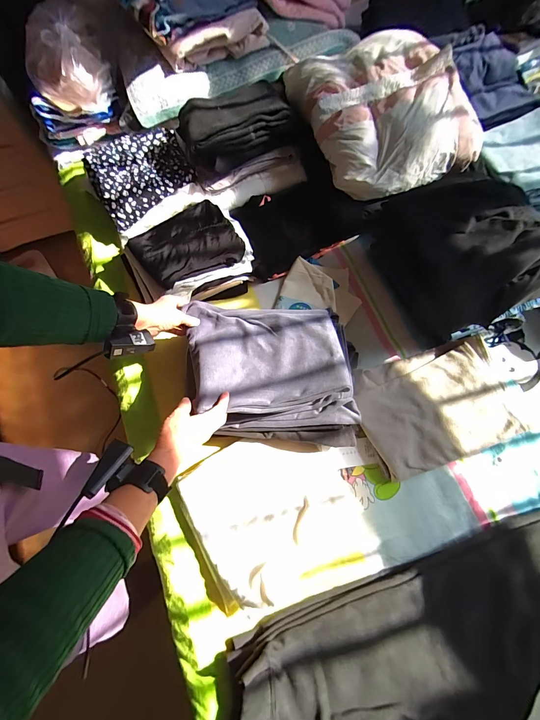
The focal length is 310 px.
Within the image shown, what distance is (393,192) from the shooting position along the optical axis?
73.6 centimetres

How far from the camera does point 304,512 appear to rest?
22.70 inches

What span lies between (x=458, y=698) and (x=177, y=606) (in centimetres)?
49.6

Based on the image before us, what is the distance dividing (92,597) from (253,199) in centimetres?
87.5

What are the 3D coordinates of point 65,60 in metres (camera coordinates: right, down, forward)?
(-0.525, -0.768, 0.782)

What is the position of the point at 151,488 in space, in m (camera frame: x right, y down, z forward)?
(-0.141, 0.153, 0.364)

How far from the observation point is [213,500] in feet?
2.007

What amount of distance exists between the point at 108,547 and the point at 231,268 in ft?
2.054

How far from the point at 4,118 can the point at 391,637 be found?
1834mm

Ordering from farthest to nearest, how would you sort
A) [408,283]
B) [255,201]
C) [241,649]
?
1. [255,201]
2. [408,283]
3. [241,649]

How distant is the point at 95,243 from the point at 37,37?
0.515 m

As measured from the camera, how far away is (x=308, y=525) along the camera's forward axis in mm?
597

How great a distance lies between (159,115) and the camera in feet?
2.904

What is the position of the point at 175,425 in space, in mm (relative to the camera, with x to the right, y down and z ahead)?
(-136, 94, 437)

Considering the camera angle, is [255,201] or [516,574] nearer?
[516,574]

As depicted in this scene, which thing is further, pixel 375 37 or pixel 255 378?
pixel 375 37

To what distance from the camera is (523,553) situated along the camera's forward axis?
0.569 metres

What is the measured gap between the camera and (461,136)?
2.222 ft

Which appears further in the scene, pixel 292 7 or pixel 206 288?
pixel 292 7

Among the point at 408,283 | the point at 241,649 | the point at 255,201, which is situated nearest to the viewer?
the point at 241,649

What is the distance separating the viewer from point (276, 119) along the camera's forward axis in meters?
0.744

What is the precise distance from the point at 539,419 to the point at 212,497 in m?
0.714

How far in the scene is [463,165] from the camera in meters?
0.727
